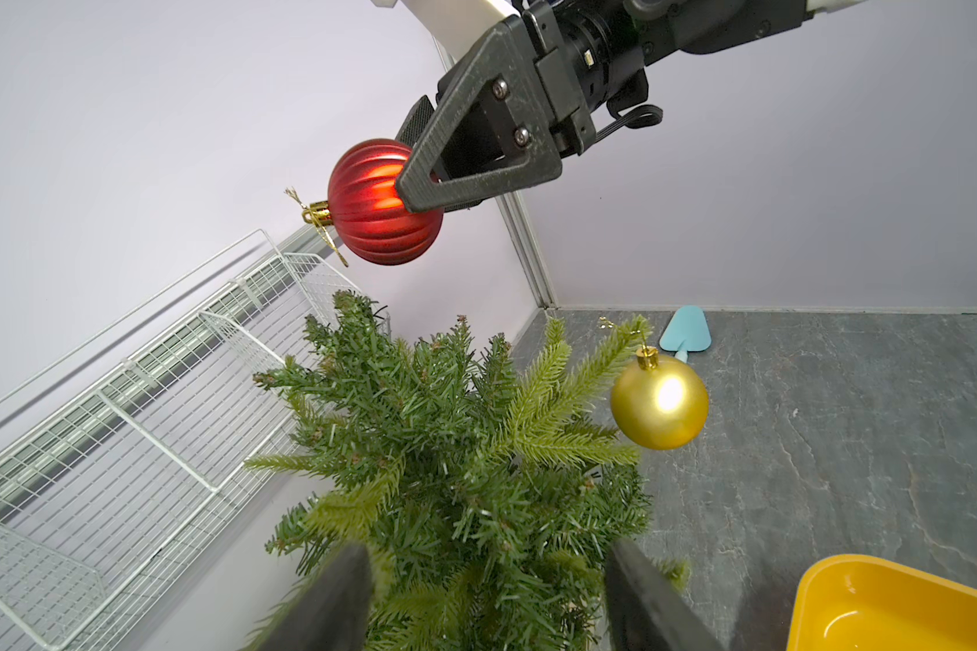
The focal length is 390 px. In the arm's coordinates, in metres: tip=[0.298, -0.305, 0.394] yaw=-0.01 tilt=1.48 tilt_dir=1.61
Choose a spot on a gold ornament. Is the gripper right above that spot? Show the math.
Gold ornament: at (659, 403)
Going straight down, the gripper lands: below the picture
Error right in the picture: about 0.073 m
Error up in the picture: about 0.130 m
Picture right, in the arm's axes = (cos(yaw), sin(yaw)) = (cos(-0.01), sin(-0.01)) = (1.000, -0.010)
Picture up, in the arm's axes = (-sin(yaw), cos(yaw)) = (0.010, 1.000)
Move = error right * picture right + error up * picture up = 0.073 * (1.000, -0.010) + 0.130 * (0.010, 1.000) = (0.074, 0.129) m
Goal = tip + move = (0.298, -0.305) + (0.074, 0.129) = (0.372, -0.176) m
Length of the move = sqrt(0.074^2 + 0.129^2) = 0.149 m
Lined up (within 0.02 m)? 0.149 >= 0.02, so no
